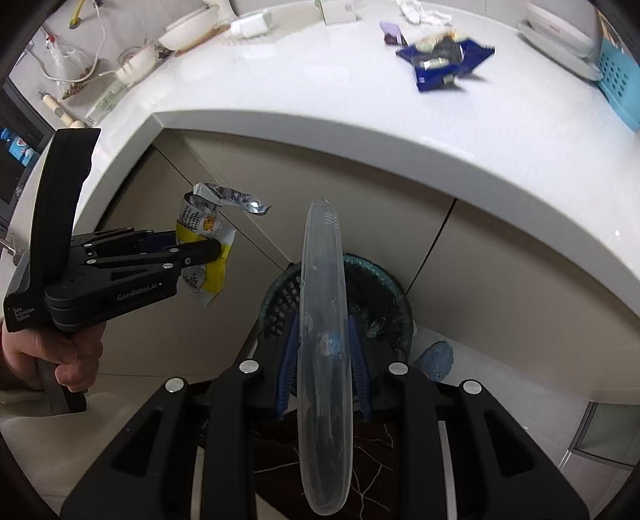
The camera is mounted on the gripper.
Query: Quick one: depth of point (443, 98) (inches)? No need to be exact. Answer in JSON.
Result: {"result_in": 6}
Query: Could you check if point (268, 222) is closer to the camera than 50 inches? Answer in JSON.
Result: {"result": true}
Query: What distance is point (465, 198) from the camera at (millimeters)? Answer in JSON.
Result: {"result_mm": 147}
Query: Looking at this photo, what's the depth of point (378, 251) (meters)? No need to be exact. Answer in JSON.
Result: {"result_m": 0.38}
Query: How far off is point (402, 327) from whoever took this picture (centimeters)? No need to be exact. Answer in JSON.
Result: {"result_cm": 40}
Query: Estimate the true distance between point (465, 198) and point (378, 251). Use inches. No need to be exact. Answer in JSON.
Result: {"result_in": 9}
